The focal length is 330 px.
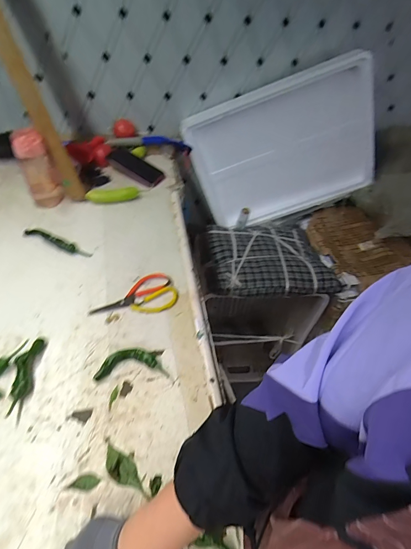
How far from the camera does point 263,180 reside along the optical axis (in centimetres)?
132.0

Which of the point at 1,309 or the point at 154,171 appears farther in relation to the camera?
the point at 154,171

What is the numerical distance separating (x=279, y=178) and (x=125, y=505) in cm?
119.4

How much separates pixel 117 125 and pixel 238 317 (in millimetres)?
973

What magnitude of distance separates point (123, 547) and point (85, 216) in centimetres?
73.3

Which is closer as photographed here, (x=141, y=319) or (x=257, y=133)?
(x=141, y=319)

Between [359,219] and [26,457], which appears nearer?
[26,457]

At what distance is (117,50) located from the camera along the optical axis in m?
1.024

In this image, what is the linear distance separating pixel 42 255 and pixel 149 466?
1.681 ft

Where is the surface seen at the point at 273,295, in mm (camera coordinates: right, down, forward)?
(202, 61, 982)

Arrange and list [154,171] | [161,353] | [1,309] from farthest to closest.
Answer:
[154,171] → [1,309] → [161,353]

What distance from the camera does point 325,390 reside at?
260 mm

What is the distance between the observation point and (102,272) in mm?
728

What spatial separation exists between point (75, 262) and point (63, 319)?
0.512 feet

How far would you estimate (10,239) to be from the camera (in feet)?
2.601

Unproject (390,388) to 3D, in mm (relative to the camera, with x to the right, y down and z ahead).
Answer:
(97, 60, 172)

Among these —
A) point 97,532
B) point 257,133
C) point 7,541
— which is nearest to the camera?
point 97,532

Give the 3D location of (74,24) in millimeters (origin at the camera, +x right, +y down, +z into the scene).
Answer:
(-379, -724, 964)

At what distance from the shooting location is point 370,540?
155 mm

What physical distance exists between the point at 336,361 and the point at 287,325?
139.8cm

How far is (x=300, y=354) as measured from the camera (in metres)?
0.300

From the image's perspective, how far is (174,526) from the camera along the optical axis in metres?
0.326

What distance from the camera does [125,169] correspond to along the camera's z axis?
3.330 ft
